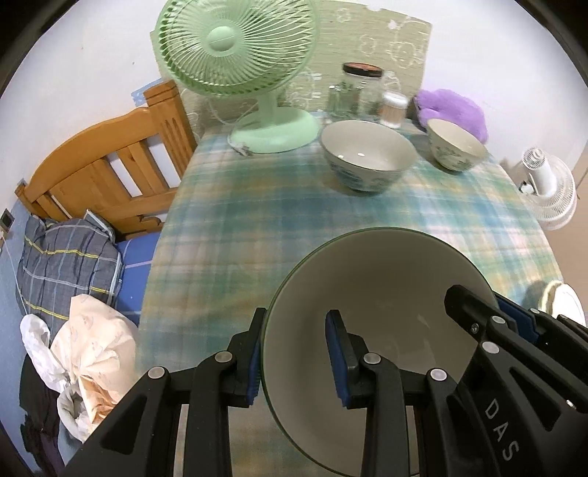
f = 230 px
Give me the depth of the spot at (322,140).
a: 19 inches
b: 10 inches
b
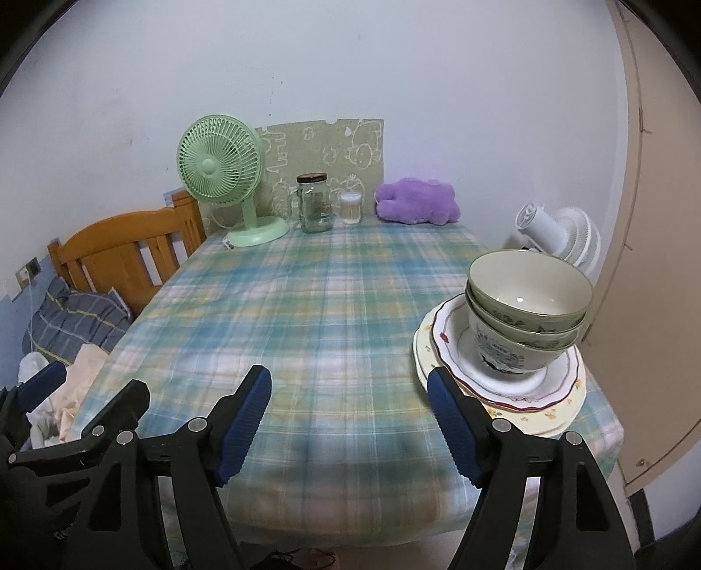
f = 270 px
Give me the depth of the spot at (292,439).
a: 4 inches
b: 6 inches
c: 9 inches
c
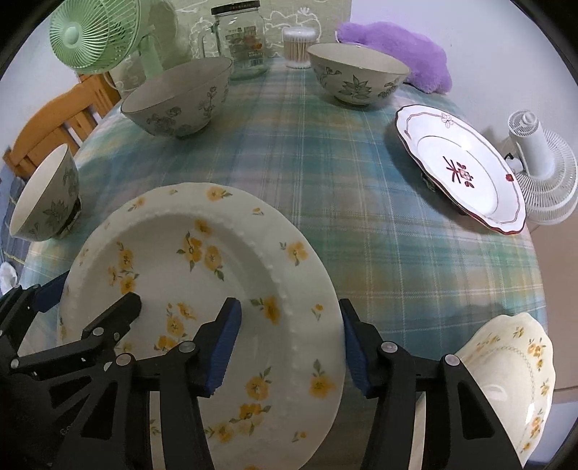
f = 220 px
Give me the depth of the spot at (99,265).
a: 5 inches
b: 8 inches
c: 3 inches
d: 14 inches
a
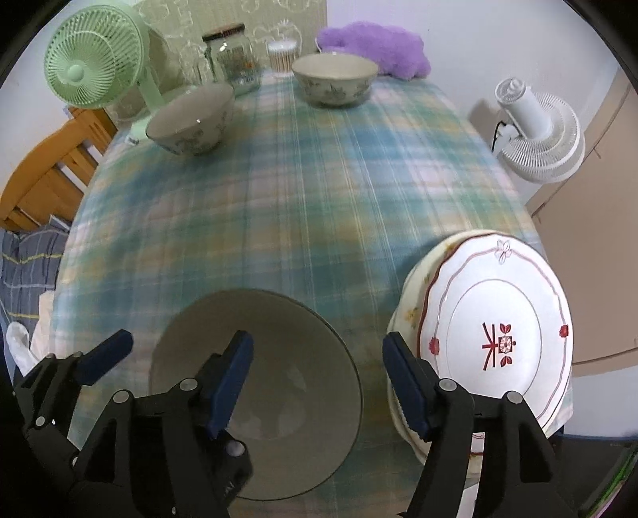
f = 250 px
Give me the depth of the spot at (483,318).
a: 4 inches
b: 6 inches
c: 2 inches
b
